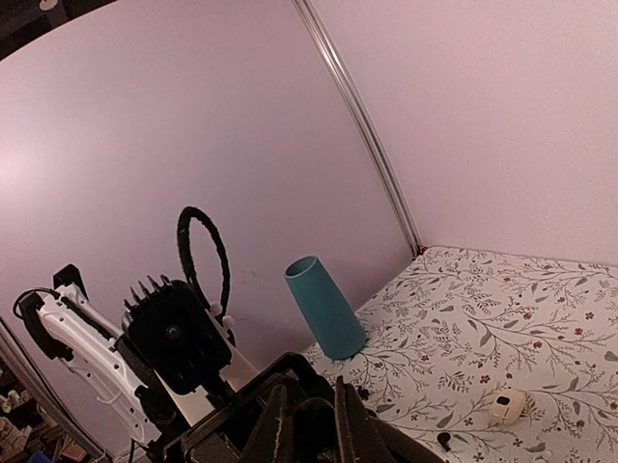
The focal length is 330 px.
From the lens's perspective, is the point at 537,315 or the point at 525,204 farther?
the point at 525,204

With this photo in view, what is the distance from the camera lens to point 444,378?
471mm

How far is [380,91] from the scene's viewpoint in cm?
74.6

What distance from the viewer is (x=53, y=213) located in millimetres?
533

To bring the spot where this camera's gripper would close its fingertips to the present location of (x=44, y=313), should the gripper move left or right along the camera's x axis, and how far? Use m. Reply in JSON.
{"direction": "left", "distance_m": 0.305}

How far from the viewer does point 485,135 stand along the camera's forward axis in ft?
1.900

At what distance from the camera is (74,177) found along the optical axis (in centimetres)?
55.2

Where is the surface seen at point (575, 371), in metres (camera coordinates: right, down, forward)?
(0.381, 0.204, 0.333)

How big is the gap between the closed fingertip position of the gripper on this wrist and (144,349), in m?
0.078

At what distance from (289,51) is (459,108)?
440mm

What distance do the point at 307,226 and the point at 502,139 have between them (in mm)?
482

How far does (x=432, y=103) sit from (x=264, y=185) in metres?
0.418

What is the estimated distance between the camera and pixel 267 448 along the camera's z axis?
60 mm

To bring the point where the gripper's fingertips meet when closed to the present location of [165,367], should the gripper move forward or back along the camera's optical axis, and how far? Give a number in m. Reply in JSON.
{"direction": "forward", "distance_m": 0.035}

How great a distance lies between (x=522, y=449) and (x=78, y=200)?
857 millimetres

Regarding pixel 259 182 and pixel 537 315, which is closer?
pixel 537 315

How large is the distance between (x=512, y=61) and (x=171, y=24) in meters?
0.718

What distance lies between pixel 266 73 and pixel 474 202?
574 mm

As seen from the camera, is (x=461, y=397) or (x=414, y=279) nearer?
(x=461, y=397)

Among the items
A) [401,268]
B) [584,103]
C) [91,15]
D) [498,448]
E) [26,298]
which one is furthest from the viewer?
[401,268]

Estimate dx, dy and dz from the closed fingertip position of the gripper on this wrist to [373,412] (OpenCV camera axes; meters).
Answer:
(0.101, 0.244, 0.377)

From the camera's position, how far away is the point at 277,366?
17.6cm

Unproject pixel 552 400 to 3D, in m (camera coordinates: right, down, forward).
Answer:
(0.331, 0.234, 0.321)

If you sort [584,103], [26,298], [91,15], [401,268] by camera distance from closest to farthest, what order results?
[26,298] → [584,103] → [91,15] → [401,268]

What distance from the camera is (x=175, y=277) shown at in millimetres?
655

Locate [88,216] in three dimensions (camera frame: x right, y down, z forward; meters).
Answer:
(-0.453, -0.027, 0.569)

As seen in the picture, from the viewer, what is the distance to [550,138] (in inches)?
18.14
